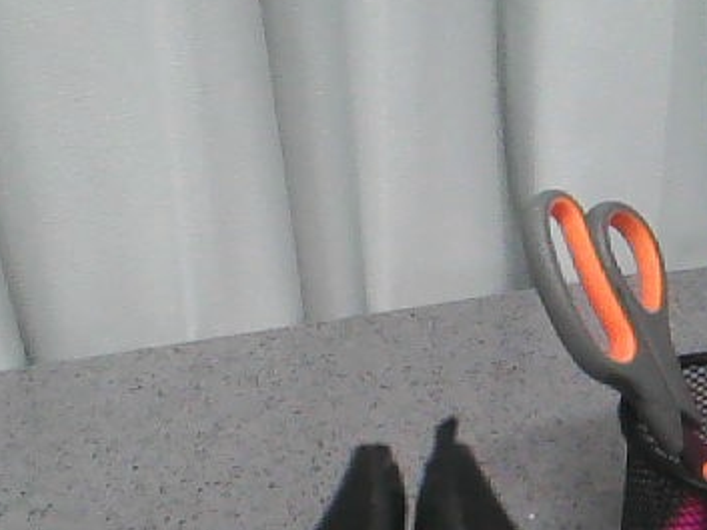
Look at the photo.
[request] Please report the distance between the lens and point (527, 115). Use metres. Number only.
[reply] 0.591
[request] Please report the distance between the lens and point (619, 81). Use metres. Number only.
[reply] 0.569
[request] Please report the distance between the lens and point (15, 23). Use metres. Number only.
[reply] 0.513
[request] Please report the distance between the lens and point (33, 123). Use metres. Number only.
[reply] 0.537
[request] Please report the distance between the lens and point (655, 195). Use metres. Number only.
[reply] 0.606
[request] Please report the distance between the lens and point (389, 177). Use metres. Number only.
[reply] 0.571
